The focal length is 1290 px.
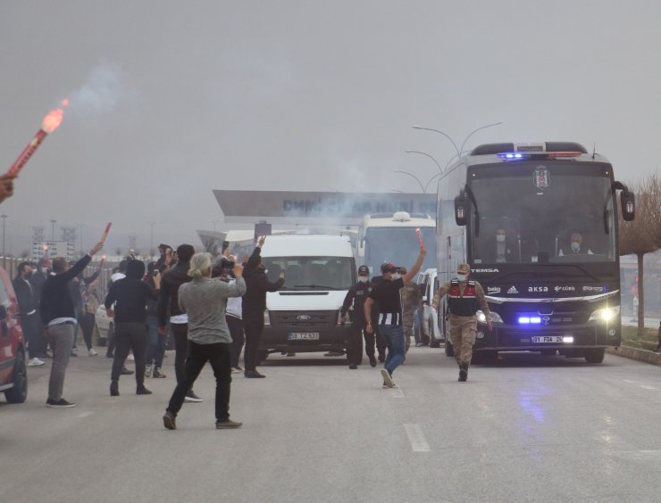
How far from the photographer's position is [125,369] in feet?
70.1

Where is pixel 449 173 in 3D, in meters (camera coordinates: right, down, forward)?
(2.31, -1.52, 25.09)

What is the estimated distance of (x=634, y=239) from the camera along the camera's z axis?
34.4 metres

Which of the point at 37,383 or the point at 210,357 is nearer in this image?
the point at 210,357

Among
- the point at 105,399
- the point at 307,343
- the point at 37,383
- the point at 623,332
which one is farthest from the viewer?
the point at 623,332

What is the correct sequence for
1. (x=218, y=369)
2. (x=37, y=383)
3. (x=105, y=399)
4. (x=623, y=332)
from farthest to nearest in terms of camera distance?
1. (x=623, y=332)
2. (x=37, y=383)
3. (x=105, y=399)
4. (x=218, y=369)

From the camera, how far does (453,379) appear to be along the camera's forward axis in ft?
63.2

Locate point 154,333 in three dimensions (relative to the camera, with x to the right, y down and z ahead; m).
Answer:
(-2.78, 1.30, 20.36)

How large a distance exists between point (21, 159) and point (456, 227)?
615 inches

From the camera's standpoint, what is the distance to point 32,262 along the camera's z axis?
23969mm

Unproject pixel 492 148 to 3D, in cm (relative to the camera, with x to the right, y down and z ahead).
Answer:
(288, -183, 2300)

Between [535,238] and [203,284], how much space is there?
10347 millimetres

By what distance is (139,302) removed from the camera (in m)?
16.6

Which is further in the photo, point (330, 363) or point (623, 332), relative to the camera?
point (623, 332)

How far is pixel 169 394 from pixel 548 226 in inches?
315

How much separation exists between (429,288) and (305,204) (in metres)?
41.5

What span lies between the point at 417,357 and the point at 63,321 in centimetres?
1260

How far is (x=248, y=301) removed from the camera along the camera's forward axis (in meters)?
20.1

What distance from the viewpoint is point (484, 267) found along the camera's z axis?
21.8 meters

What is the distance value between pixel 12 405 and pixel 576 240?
1052cm

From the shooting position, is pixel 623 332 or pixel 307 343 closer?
pixel 307 343

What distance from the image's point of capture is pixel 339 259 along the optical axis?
24.4 meters

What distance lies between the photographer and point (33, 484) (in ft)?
30.0
